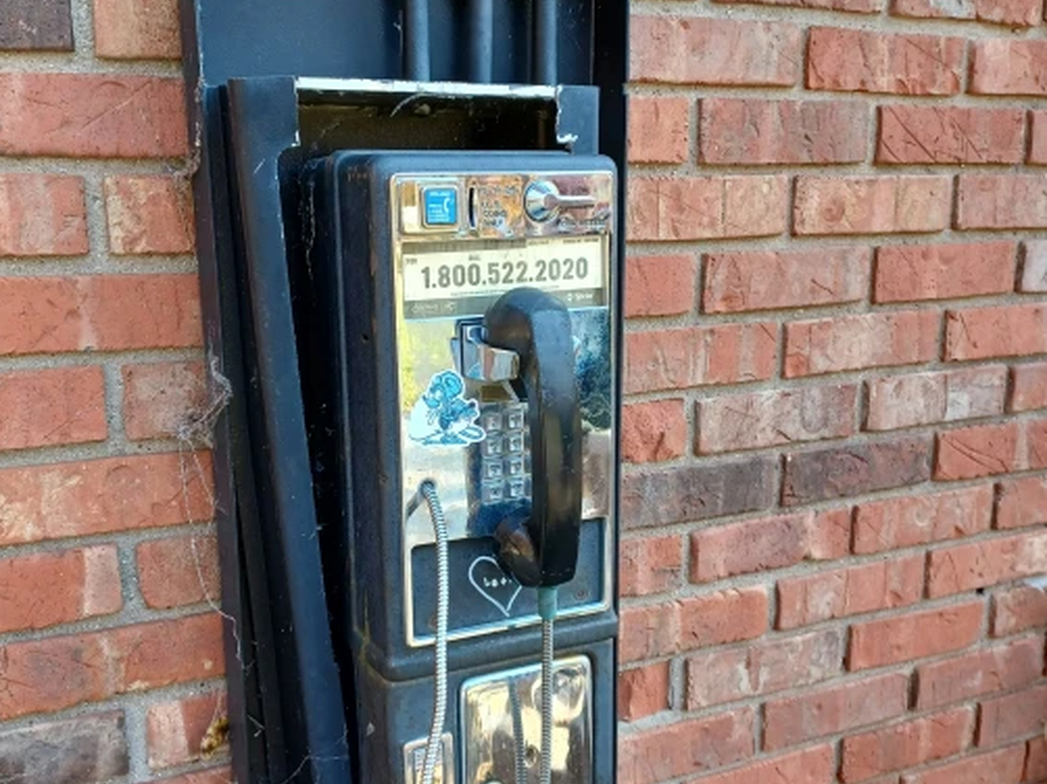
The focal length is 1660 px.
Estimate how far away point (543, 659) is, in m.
1.187
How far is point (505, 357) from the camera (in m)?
1.133
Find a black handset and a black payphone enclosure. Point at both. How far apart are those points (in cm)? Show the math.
Black handset: at (549, 436), depth ≈ 112.6 cm
Black payphone enclosure: at (270, 313), depth ≈ 115.3 cm
Offset across the image ≈ 21.2 cm
Depth offset = 115.3 - 112.6 = 2.7 cm
Distance = √(offset across the image² + depth offset²) = √(21.2² + 2.7²) = 21.4 cm
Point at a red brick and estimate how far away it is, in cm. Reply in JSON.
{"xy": [53, 113], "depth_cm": 116.5}
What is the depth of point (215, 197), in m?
1.179
